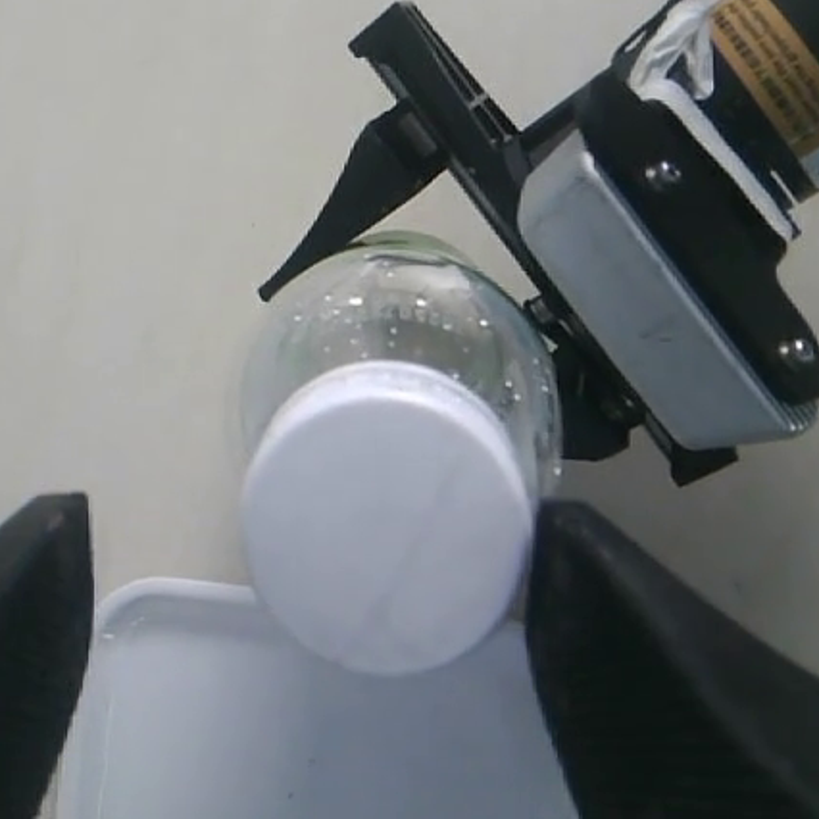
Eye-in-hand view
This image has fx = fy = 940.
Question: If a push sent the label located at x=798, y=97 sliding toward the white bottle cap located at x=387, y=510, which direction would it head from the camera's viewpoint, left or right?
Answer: left

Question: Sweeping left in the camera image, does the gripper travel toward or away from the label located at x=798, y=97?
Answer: away from

